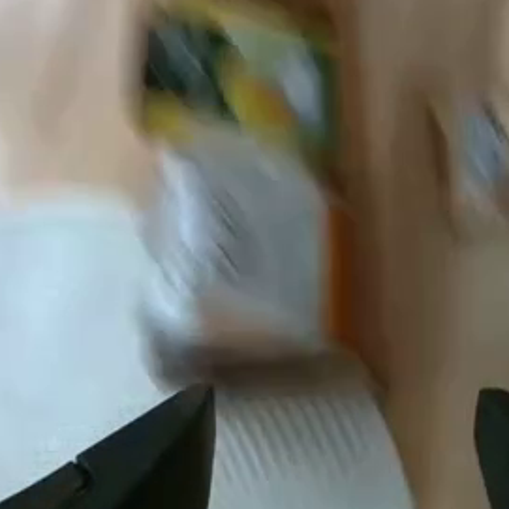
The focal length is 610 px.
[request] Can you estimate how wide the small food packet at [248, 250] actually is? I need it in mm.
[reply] 70 millimetres.
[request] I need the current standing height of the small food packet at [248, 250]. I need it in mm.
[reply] 80 millimetres.
